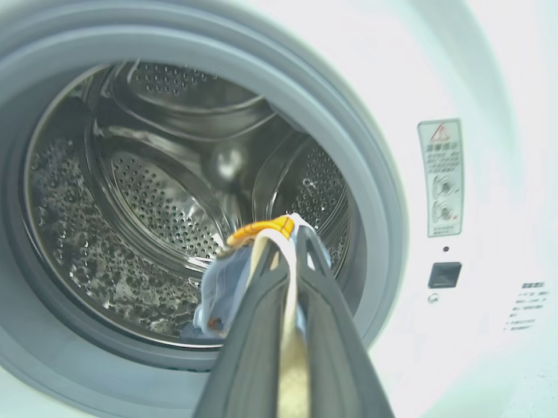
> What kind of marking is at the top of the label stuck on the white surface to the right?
It has a red warning triangle at the top.
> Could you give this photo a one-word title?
Laundry
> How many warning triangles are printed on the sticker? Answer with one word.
One
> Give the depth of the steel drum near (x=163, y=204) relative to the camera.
56.7 cm
